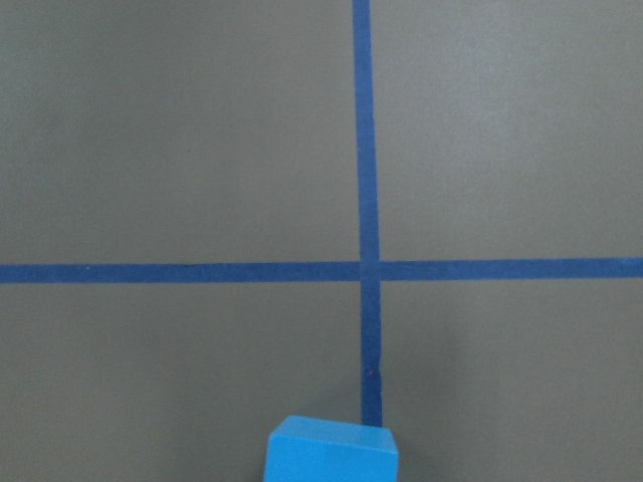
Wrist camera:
For the point at <236, 411> versus the point at <331, 450>, the deeper object is the point at <236, 411>.
The point at <328, 357> lies at a distance from the point at <169, 422> of about 8cm.
The distance from the point at <126, 365> to the point at <236, 411> is 6cm.
Measured from the camera, the point at <126, 365> is 23cm away.
A string stretched from the point at <157, 301> to the point at <515, 122> would measure 21cm.
